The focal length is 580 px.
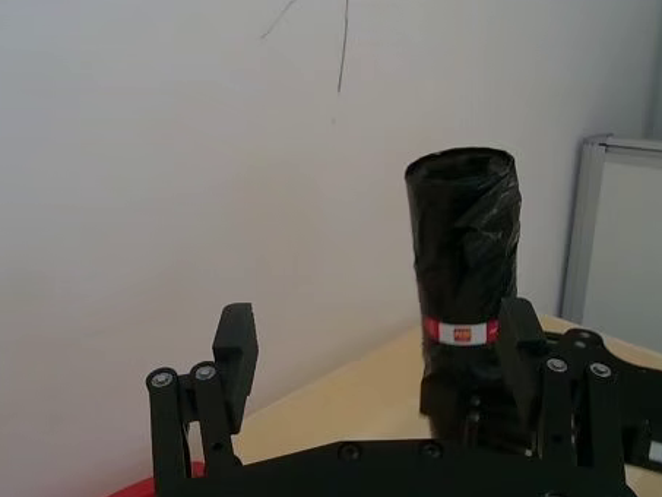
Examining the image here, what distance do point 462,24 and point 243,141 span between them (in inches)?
9.87

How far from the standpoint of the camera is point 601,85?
2.445ft

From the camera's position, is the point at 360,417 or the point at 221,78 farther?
the point at 360,417

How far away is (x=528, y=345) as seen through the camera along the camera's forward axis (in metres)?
0.156

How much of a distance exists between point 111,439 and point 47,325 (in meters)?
0.100

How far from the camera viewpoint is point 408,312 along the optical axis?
1.953ft

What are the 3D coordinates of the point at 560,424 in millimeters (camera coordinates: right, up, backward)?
(55, -43, -136)

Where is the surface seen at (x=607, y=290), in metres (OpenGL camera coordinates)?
(0.385, -0.058, -0.782)

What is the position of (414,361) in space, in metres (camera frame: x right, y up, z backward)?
(0.084, -0.114, -0.577)

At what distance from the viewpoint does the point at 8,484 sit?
0.357m

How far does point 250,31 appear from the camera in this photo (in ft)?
1.241

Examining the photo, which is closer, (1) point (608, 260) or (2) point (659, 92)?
(1) point (608, 260)

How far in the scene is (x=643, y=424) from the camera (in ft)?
0.736

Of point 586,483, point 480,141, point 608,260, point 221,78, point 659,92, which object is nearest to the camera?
point 586,483

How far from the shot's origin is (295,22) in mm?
398

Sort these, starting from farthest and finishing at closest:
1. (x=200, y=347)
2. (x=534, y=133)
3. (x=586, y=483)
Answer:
(x=534, y=133) → (x=200, y=347) → (x=586, y=483)

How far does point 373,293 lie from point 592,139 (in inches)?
16.52

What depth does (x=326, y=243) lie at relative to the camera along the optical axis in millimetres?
488

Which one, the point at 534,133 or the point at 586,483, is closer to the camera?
the point at 586,483

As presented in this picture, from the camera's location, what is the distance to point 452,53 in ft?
1.699

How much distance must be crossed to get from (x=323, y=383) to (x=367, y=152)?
0.199 meters

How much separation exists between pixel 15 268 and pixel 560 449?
0.306 metres
